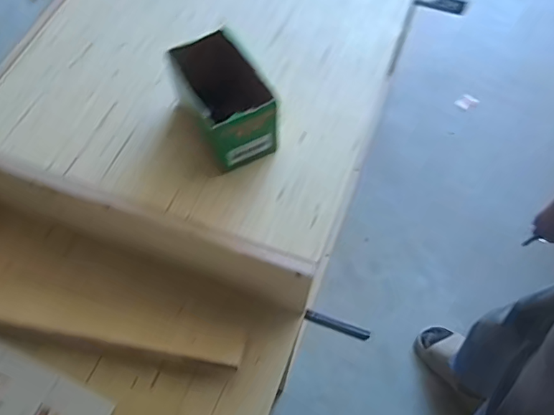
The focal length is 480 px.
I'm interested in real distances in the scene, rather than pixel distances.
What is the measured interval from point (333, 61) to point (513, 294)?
114.1 centimetres

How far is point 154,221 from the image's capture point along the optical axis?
548 millimetres

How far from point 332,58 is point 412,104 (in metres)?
1.169

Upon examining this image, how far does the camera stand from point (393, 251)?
5.020 ft

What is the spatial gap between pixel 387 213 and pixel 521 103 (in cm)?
74.0

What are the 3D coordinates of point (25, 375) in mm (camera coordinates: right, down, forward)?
(-324, 217, 595)

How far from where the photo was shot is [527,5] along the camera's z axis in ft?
6.619

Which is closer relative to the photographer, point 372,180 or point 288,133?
point 288,133

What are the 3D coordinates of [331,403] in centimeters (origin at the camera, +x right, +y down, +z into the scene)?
(14.4, 52.5, 125.7)

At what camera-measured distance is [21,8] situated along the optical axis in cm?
151.6

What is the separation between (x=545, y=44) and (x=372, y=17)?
157.1 cm

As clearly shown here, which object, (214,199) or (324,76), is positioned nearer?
(214,199)

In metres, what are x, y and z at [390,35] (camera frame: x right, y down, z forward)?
(0.159, -0.241, 0.694)

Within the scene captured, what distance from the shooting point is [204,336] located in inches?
22.42

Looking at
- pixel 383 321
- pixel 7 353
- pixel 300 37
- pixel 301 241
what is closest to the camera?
pixel 301 241

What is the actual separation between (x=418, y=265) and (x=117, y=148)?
45.29 inches

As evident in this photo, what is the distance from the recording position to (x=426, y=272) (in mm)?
1509

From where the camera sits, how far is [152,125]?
60.7 cm

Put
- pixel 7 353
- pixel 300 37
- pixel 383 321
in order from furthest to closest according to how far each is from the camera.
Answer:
pixel 383 321
pixel 300 37
pixel 7 353

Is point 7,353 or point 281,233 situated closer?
point 281,233

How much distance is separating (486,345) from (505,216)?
96.6cm

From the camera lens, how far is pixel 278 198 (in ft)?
1.852

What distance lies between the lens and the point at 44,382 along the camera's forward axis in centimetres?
59.8
